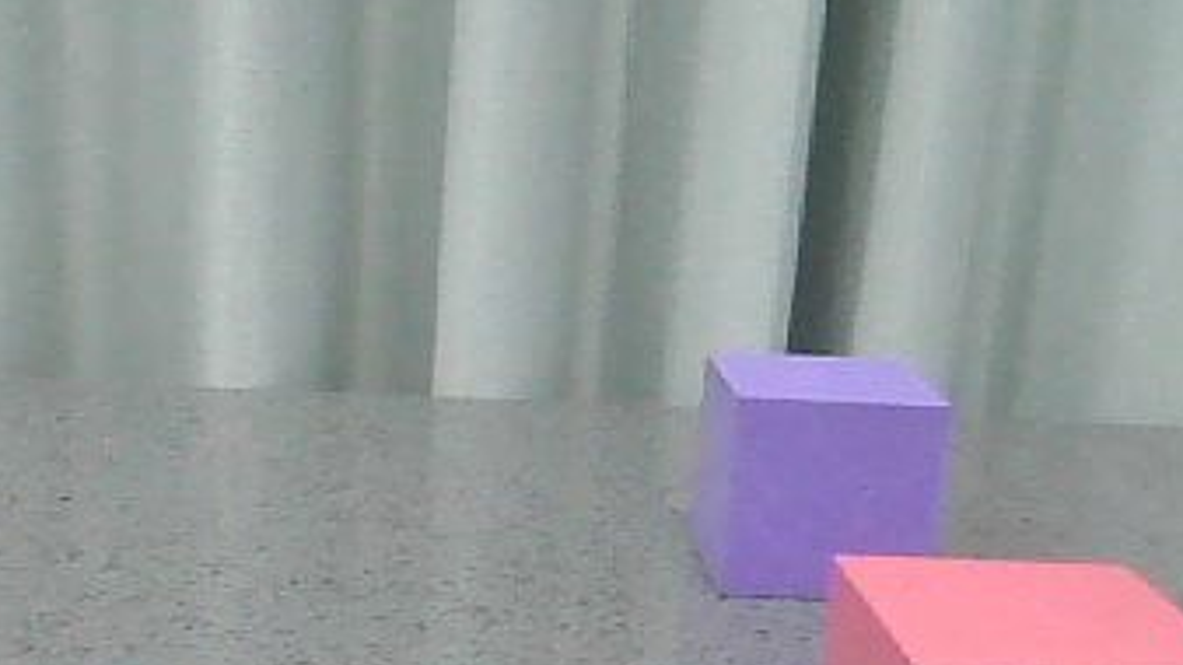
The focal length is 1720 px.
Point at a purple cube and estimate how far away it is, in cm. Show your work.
Position in the image: (820, 446)
Opposite edges: (699, 470), (940, 483)
Size in the image = √((940 − 699)² + (483 − 470)²) = 241 px
True size ≈ 6.9 cm
Distance = focal length × true size ÷ size in the image = 1720 × 6.9 ÷ 241 = 49.2 cm
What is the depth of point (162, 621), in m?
0.453
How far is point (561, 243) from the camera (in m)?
0.686
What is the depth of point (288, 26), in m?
0.650
